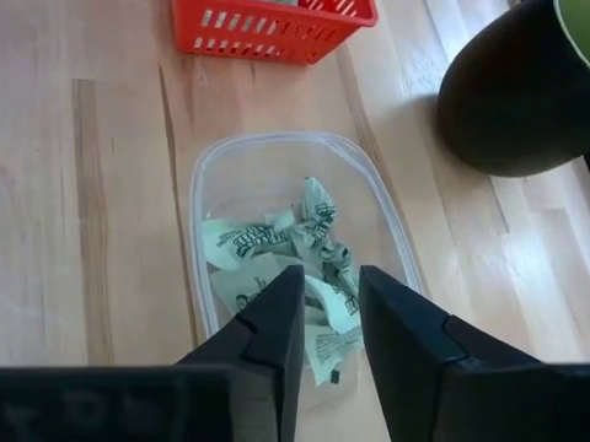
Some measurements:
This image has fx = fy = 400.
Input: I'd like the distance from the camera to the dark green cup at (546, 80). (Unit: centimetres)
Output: 20.9 cm
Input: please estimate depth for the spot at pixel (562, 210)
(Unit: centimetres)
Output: 32.1 cm
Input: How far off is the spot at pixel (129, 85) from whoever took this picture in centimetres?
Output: 21.4 cm
